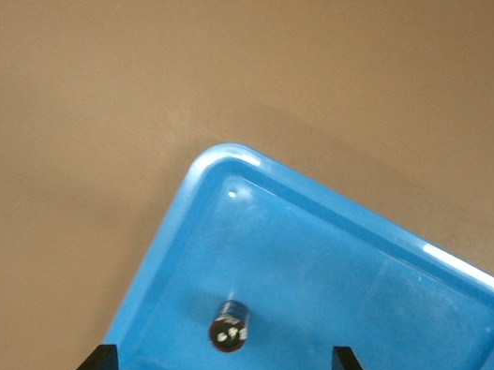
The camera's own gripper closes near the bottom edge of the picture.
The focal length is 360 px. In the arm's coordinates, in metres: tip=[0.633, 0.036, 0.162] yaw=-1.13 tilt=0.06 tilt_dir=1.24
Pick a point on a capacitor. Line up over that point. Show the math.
Capacitor: pixel (231, 324)
Going straight down, the gripper lands at: (243, 288)
Offset right in the image ≈ -0.008 m
Offset up in the image ≈ -0.019 m
Image right, in the arm's axes = (cos(yaw), sin(yaw)) = (cos(-1.13), sin(-1.13)) = (0.427, -0.904)
Image up, in the arm's axes = (-sin(yaw), cos(yaw)) = (0.904, 0.427)
Move = offset right × image right + offset up × image up = -0.008 × (0.427, -0.904) + (-0.019) × (0.904, 0.427) = (-0.021, -0.001) m
New position = tip + move = (0.633, 0.036) + (-0.021, -0.001) = (0.612, 0.035) m
Distance to move = √((-0.021)² + (-0.001)²) = 0.021 m
Lined up before the move (within 0.02 m)? 0.021 ≥ 0.02, so no
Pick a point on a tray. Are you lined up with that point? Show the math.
Tray: pixel (385, 282)
Going straight down, the gripper lands at: (243, 288)
Offset right in the image ≈ 0.127 m
Offset up in the image ≈ 0.004 m
Image right, in the arm's axes = (cos(yaw), sin(yaw)) = (cos(-1.13), sin(-1.13)) = (0.427, -0.904)
Image up, in the arm's axes = (-sin(yaw), cos(yaw)) = (0.904, 0.427)
Move = offset right × image right + offset up × image up = 0.127 × (0.427, -0.904) + 0.004 × (0.904, 0.427) = (0.058, -0.113) m
New position = tip + move = (0.633, 0.036) + (0.058, -0.113) = (0.691, -0.077) m
Distance to move = √(0.058² + (-0.113)²) = 0.127 m
Lined up (within 0.02 m)? 0.127 ≥ 0.02, so no
